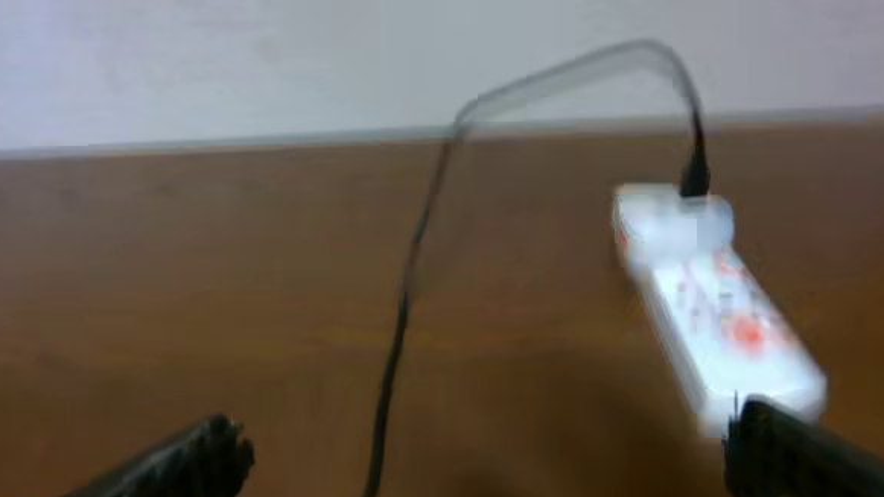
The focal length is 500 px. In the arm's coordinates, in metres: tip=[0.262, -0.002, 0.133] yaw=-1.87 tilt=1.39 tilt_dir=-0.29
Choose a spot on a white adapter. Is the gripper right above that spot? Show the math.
White adapter: pixel (740, 357)
Where the gripper would land: below the picture
Error right in the picture ≈ 0.131 m
Error up in the picture ≈ 0.125 m
Picture right, in the arm's axes = (cos(yaw), sin(yaw)) = (cos(-1.87), sin(-1.87)) = (-0.295, -0.956)
Picture up, in the arm's axes = (-sin(yaw), cos(yaw)) = (0.956, -0.295)
Move = error right × picture right + error up × picture up = 0.131 × (-0.295, -0.956) + 0.125 × (0.956, -0.295) = (0.081, -0.162) m
New position = tip + move = (0.262, -0.002) + (0.081, -0.162) = (0.343, -0.164) m
Distance to move = √(0.081² + (-0.162)²) = 0.181 m
Lined up (within 0.02 m)? 0.181 ≥ 0.02, so no
